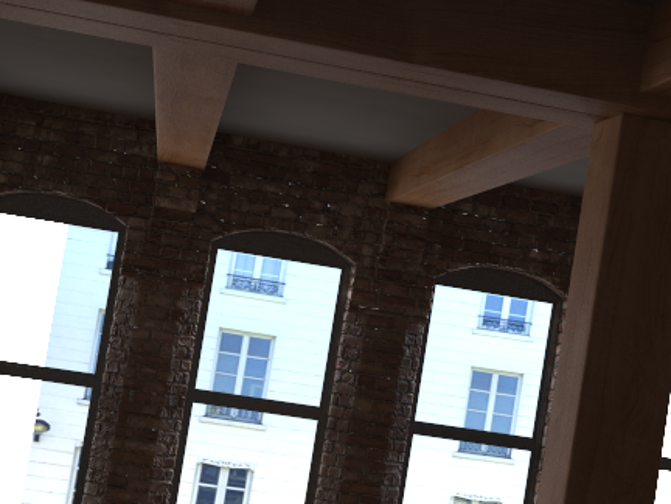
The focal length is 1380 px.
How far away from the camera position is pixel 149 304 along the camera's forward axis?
28.8ft

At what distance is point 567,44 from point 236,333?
5251 millimetres

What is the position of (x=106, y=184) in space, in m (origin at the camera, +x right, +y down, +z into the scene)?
(-1.43, -0.42, 8.73)

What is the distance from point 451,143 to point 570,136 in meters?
1.89

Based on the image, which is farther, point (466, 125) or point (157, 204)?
point (157, 204)

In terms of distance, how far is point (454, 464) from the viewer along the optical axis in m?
9.16

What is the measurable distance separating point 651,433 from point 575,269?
23.3 inches

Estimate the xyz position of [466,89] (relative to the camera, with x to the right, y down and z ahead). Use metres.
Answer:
(0.41, -0.51, 4.30)

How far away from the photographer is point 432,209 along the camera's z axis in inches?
354

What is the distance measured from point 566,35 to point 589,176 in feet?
1.87

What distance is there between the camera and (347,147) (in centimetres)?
853

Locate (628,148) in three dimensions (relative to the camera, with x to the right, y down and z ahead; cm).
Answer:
(91, -32, 424)

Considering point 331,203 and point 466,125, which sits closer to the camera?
point 466,125

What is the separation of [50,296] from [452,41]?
539cm

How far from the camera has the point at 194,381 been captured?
354 inches

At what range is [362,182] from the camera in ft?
29.3

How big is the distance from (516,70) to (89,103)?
4.86 metres

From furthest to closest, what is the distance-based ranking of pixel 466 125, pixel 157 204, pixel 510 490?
pixel 510 490 > pixel 157 204 > pixel 466 125

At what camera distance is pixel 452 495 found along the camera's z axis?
9152 mm

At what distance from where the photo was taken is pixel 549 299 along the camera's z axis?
926 centimetres

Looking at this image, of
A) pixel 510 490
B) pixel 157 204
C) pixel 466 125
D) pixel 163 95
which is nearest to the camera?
pixel 163 95

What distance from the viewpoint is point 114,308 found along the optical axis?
8912mm
